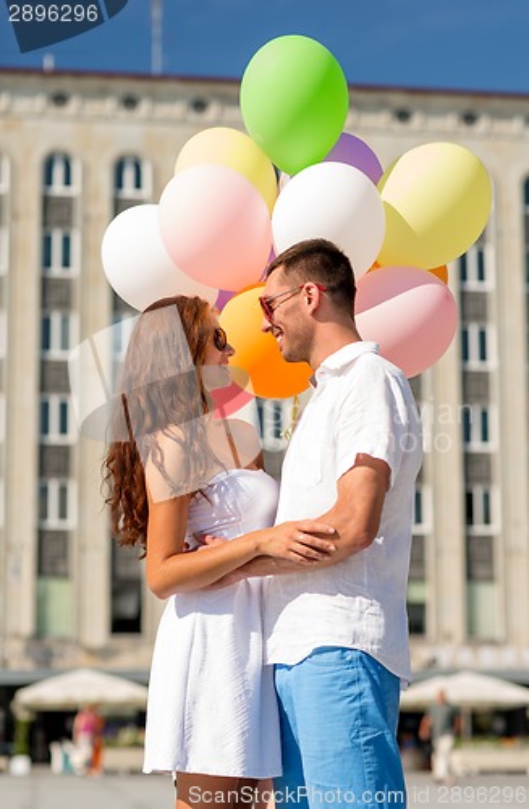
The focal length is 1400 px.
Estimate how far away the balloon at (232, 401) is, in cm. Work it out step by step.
Edge pixels: (215, 410), (249, 390)
Actual size ≈ 13.1 cm
Apparent size = √((249 − 215)² + (410 − 390)²) = 39 px
Distance from the camera = focal length × actual size ÷ apparent size = 1400 × 13.1 ÷ 39 = 470.3 cm
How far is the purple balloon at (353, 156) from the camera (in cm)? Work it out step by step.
Edge pixels: (332, 148), (383, 172)
Actual size ≈ 22.3 cm
Apparent size = √((383 − 332)² + (172 − 148)²) = 56 px
Distance from the camera = focal length × actual size ÷ apparent size = 1400 × 22.3 ÷ 56 = 557.5 cm
